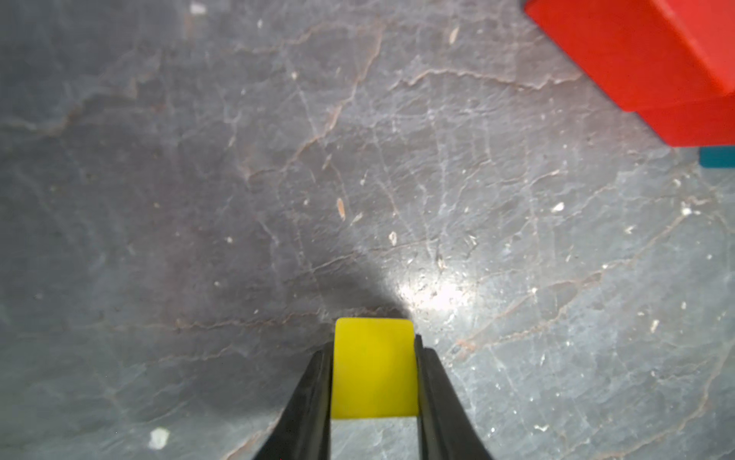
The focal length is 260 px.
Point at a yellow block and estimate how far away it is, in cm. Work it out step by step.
Location: (376, 376)
Edge pixels: (333, 368), (416, 368)
Size in pixels = 416 - 333 = 83 px
Physical size ≈ 2.8 cm
Distance = focal length · physical size / size in pixels = 260 · 2.8 / 83 = 8.8 cm
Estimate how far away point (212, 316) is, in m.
0.086
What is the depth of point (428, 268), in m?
0.098
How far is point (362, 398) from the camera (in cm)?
8.3
